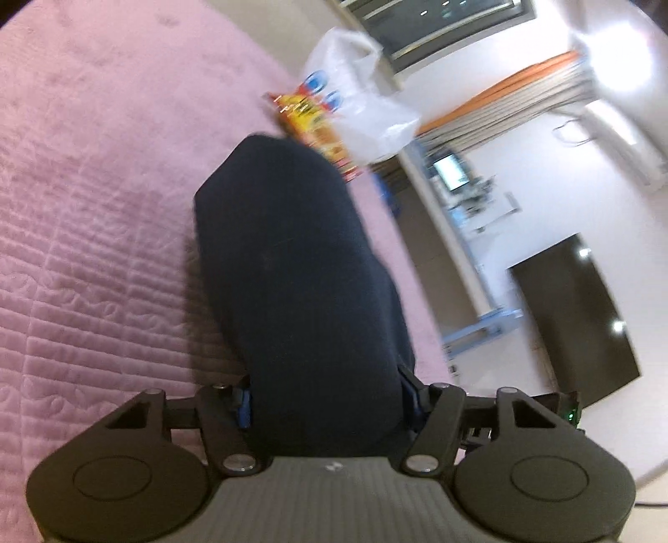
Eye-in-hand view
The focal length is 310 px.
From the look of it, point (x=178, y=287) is 21.9 cm from the camera.
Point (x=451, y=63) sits 154.8 cm from the camera.
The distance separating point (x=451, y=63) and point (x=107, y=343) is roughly 229.5 cm.
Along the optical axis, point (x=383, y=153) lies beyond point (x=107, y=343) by 58.4 cm.
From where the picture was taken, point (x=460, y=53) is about 147.3 cm away.
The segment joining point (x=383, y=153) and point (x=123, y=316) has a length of 72.9 cm.
